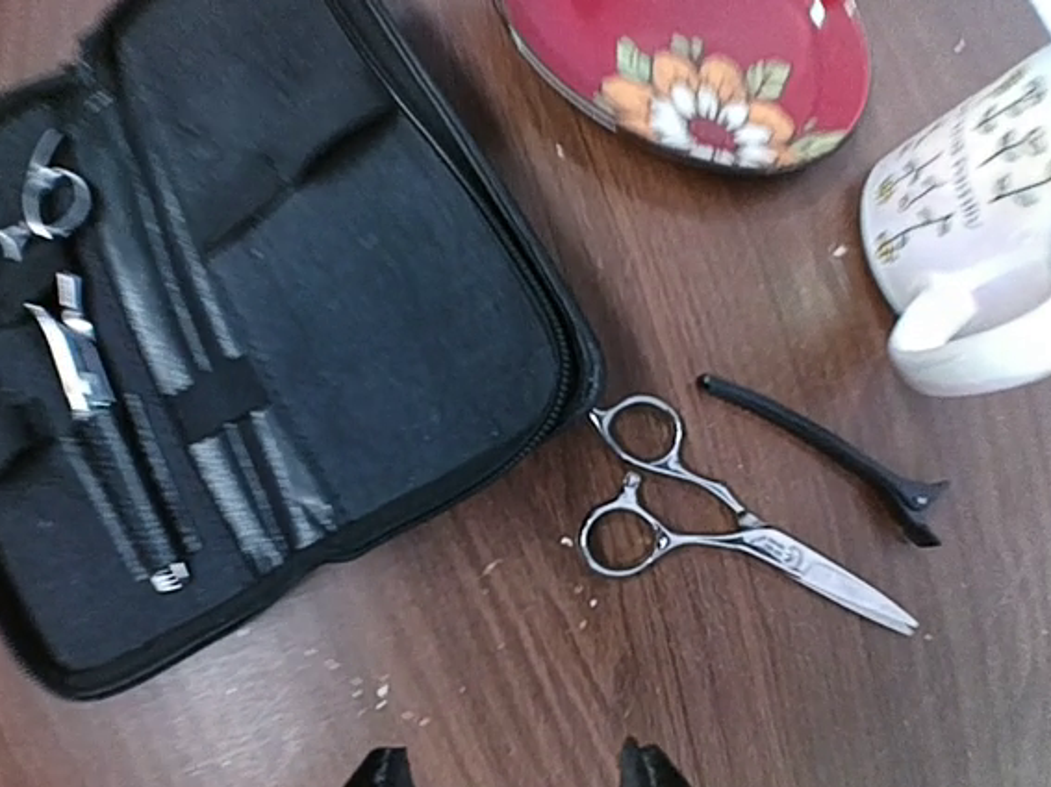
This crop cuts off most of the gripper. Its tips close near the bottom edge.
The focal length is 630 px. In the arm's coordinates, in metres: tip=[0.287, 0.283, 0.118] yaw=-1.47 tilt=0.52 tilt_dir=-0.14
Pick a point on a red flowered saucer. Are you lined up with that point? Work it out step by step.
Red flowered saucer: pixel (733, 84)
Spot straight below the gripper: (473, 646)
Gap right in the picture ≈ 0.097 m
Gap up in the picture ≈ 0.197 m
Picture right, in the arm's axes = (cos(yaw), sin(yaw)) = (cos(-1.47), sin(-1.47)) = (0.101, -0.995)
Picture up, in the arm's axes = (-sin(yaw), cos(yaw)) = (0.995, 0.101)
Move = gap right × picture right + gap up × picture up = 0.097 × (0.101, -0.995) + 0.197 × (0.995, 0.101) = (0.206, -0.077) m
Target = tip + move = (0.287, 0.283) + (0.206, -0.077) = (0.493, 0.206) m
Length of the move = √(0.206² + (-0.077)²) = 0.220 m
Lined up (within 0.02 m)? 0.220 ≥ 0.02, so no
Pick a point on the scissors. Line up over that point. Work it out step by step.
Scissors: pixel (762, 541)
Spot straight below the gripper: (473, 646)
Gap right in the picture ≈ 0.095 m
Gap up in the picture ≈ 0.030 m
Picture right, in the arm's axes = (cos(yaw), sin(yaw)) = (cos(-1.47), sin(-1.47)) = (0.101, -0.995)
Picture up, in the arm's axes = (-sin(yaw), cos(yaw)) = (0.995, 0.101)
Move = gap right × picture right + gap up × picture up = 0.095 × (0.101, -0.995) + 0.030 × (0.995, 0.101) = (0.039, -0.091) m
Target = tip + move = (0.287, 0.283) + (0.039, -0.091) = (0.326, 0.192) m
Length of the move = √(0.039² + (-0.091)²) = 0.099 m
Lined up before the move (within 0.02 m)? 0.099 ≥ 0.02, so no
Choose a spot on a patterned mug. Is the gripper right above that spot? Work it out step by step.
Patterned mug: pixel (975, 208)
Spot straight below the gripper: (473, 646)
Gap right in the picture ≈ 0.150 m
Gap up in the picture ≈ 0.129 m
Picture right, in the arm's axes = (cos(yaw), sin(yaw)) = (cos(-1.47), sin(-1.47)) = (0.101, -0.995)
Picture up, in the arm's axes = (-sin(yaw), cos(yaw)) = (0.995, 0.101)
Move = gap right × picture right + gap up × picture up = 0.150 × (0.101, -0.995) + 0.129 × (0.995, 0.101) = (0.144, -0.136) m
Target = tip + move = (0.287, 0.283) + (0.144, -0.136) = (0.431, 0.147) m
Length of the move = √(0.144² + (-0.136)²) = 0.198 m
Lined up (within 0.02 m)? 0.198 ≥ 0.02, so no
